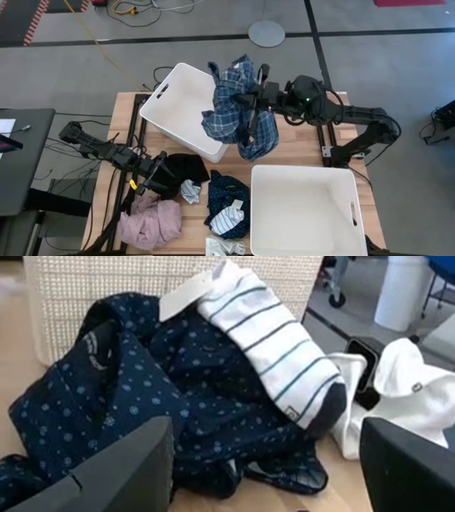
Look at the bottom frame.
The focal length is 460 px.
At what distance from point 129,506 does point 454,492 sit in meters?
0.050

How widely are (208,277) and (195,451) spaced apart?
153 millimetres

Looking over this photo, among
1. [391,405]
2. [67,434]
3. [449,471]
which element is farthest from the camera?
[391,405]

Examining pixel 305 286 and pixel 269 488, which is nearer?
pixel 269 488

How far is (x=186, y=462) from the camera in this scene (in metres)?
0.326

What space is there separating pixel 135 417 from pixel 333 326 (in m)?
2.472

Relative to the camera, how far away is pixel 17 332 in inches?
19.20

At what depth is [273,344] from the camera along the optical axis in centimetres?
37.5

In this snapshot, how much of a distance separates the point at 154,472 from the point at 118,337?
0.928 ft

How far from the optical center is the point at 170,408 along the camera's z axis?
30.0cm

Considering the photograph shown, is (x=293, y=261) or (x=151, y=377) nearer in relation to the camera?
(x=151, y=377)

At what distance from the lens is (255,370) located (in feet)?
1.213

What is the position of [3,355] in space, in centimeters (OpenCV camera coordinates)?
(-21.9, -2.7, 44.7)

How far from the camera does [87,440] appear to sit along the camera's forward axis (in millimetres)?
300

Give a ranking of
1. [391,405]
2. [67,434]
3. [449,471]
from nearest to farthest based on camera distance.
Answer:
[449,471] → [67,434] → [391,405]

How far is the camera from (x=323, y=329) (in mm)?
2582

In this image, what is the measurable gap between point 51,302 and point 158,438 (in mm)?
362

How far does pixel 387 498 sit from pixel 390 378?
1.202 feet

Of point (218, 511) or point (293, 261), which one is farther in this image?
point (293, 261)

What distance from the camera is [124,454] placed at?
0.084 metres

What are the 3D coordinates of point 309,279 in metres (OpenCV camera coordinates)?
(0.091, -0.117, 0.507)

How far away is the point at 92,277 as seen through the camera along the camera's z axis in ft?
1.362

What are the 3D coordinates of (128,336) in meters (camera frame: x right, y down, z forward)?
(-0.076, -0.037, 0.353)
